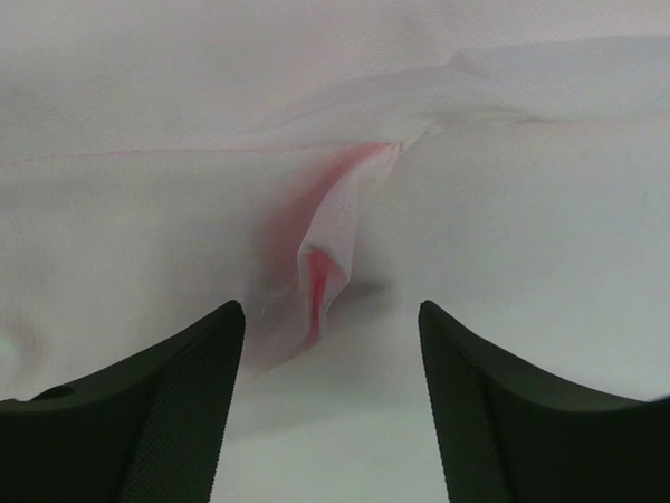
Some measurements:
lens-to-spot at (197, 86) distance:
5.4 inches.
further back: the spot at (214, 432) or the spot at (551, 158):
The spot at (551, 158).
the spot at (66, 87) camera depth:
5.3 inches.
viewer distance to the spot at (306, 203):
6.1 inches.
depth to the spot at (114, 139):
5.5 inches.
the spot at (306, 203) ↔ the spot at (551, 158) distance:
3.7 inches.
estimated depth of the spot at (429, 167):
6.2 inches.
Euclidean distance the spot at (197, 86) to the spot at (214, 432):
4.1 inches.
